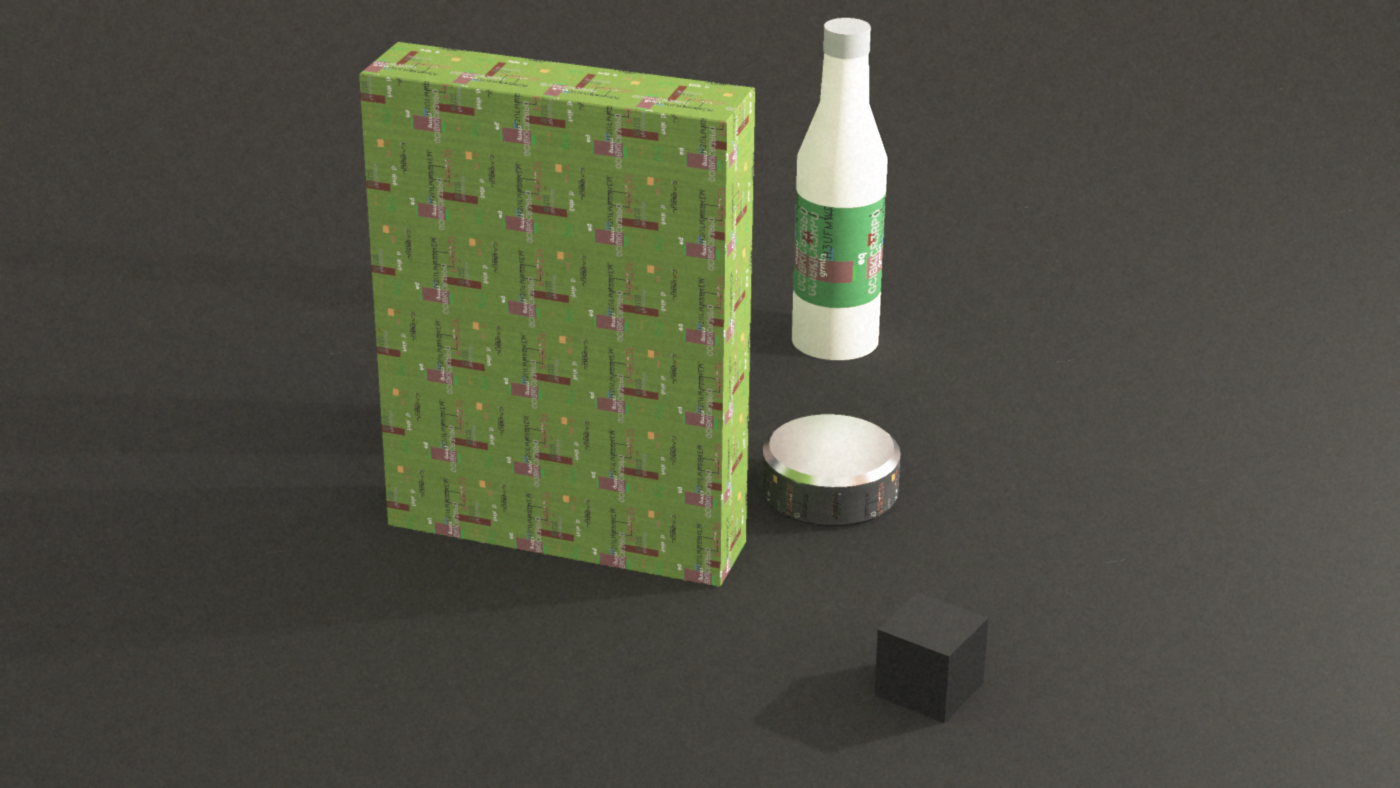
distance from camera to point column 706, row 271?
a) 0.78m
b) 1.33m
b

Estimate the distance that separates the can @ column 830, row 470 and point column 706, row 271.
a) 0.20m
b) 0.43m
a

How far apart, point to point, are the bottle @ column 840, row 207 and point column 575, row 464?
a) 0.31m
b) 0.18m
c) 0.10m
a

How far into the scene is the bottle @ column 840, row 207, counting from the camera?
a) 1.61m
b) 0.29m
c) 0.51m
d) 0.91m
a

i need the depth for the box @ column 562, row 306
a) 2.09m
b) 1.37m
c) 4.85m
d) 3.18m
b

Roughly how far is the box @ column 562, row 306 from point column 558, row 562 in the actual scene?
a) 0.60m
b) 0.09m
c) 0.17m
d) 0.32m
c

